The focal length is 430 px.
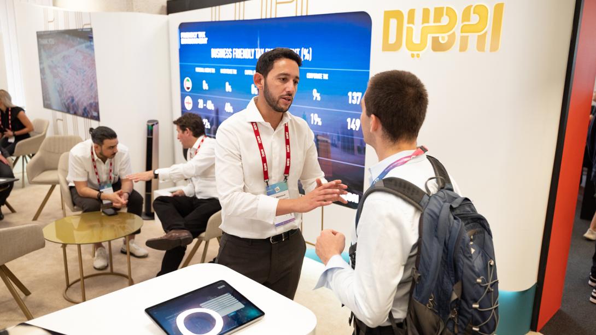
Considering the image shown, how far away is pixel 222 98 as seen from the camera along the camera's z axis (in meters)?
4.65

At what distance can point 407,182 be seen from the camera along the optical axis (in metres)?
1.25

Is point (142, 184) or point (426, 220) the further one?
point (142, 184)

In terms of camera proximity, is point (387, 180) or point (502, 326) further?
point (502, 326)

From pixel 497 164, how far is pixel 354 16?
1534 millimetres

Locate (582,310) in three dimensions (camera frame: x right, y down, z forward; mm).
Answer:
(2226, 1123, 3381)

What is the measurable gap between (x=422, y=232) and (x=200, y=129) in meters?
3.05

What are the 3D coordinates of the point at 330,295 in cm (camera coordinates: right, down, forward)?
(27, 106, 356)

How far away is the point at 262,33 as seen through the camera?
13.3ft

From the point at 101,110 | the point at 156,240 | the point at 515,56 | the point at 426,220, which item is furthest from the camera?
the point at 101,110

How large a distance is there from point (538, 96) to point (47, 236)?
3431 millimetres

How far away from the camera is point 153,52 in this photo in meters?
5.09

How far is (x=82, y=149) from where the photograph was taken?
385 cm

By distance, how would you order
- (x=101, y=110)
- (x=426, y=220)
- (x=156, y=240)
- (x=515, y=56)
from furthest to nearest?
1. (x=101, y=110)
2. (x=156, y=240)
3. (x=515, y=56)
4. (x=426, y=220)

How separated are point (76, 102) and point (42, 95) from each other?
163 cm

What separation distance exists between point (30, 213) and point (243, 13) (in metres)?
3.71

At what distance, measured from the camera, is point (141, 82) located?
16.6 feet

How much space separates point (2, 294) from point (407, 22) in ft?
12.4

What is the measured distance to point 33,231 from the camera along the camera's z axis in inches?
120

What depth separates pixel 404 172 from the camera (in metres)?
1.31

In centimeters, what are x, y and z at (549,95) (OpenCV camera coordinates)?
(148, -42, 254)

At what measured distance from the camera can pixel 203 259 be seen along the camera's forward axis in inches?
146

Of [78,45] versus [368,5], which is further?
[78,45]
